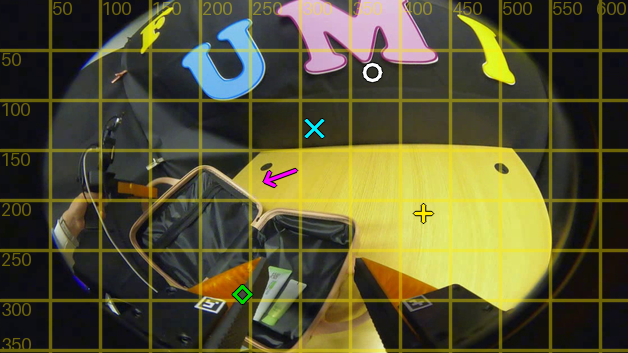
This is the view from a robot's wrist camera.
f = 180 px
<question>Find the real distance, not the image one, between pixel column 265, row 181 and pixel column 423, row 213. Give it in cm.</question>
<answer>53 cm</answer>
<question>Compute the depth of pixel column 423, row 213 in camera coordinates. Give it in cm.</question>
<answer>35 cm</answer>
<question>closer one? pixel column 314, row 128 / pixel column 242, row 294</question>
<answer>Pixel column 242, row 294</answer>
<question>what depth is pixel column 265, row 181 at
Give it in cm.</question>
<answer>65 cm</answer>
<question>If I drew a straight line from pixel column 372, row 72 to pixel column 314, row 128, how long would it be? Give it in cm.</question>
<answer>30 cm</answer>
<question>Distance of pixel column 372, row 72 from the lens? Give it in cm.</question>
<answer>38 cm</answer>
